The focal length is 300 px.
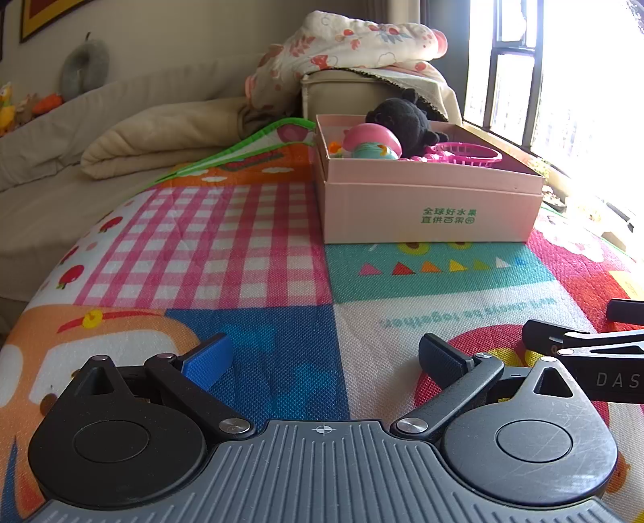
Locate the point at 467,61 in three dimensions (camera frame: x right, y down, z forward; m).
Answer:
(0.535, -0.754, 0.828)

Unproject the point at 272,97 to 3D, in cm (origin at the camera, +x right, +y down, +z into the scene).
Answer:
(-9.4, -31.5, 49.6)

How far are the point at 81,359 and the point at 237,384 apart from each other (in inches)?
4.18

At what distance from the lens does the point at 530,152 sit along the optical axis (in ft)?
6.819

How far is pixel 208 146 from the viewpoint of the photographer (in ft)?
1.920

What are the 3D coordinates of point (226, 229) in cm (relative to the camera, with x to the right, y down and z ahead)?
(-8.5, -3.1, 25.4)

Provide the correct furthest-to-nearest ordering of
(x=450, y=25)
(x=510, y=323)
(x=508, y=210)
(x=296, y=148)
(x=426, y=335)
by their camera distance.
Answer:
1. (x=450, y=25)
2. (x=296, y=148)
3. (x=508, y=210)
4. (x=510, y=323)
5. (x=426, y=335)

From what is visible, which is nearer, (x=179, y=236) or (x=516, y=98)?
(x=179, y=236)

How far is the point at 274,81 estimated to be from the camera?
46.5 cm

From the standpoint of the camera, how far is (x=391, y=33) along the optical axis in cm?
42.5

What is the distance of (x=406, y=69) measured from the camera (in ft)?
1.541

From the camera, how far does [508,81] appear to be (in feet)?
7.072

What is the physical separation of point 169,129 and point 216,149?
0.124 m

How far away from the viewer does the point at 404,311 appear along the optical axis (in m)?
0.179

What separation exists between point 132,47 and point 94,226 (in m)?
1.176

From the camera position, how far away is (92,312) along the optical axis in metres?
0.165

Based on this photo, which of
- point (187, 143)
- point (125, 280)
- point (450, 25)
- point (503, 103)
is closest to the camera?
point (125, 280)

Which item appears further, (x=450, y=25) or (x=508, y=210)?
(x=450, y=25)

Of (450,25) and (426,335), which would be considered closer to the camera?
(426,335)

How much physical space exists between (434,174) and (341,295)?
0.367ft

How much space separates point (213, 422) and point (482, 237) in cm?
25.2

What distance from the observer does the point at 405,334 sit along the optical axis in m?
0.165

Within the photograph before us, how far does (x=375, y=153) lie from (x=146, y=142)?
0.590 metres
